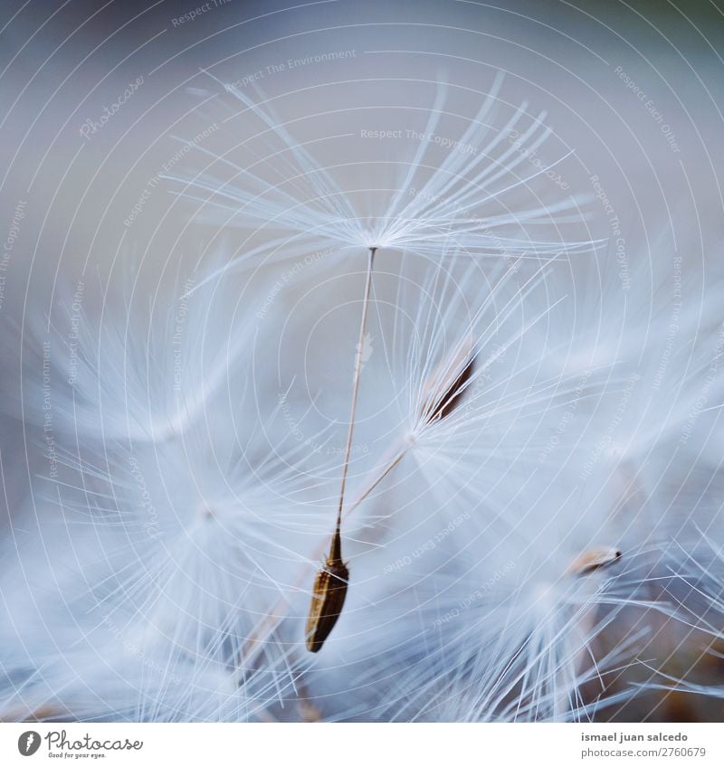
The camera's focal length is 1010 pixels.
How far from the dandelion seed at (334, 564) is the thin stem at (357, 375)? -> Roughly 6 millimetres
How far is the brown seed at (327, 599) from me, looking through this camera? -> Roughly 30 millimetres
